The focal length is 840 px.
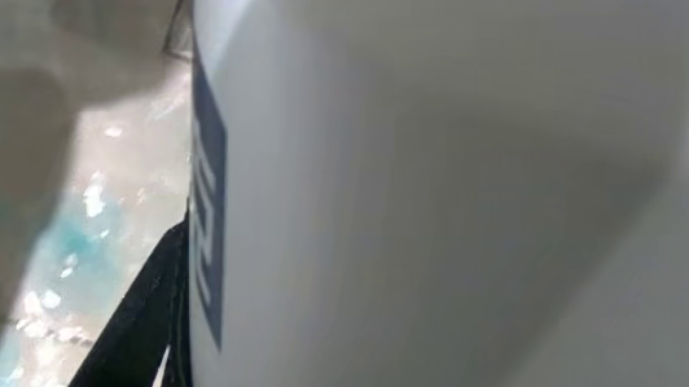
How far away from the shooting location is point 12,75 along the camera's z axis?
66.8 centimetres

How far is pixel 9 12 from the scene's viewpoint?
0.682 metres

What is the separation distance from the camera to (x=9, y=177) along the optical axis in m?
0.646

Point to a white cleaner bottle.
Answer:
(596, 249)

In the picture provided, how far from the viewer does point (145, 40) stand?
0.708m

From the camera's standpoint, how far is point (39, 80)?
0.673 m

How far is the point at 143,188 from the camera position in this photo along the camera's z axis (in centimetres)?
67.2

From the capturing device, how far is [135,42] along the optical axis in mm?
705
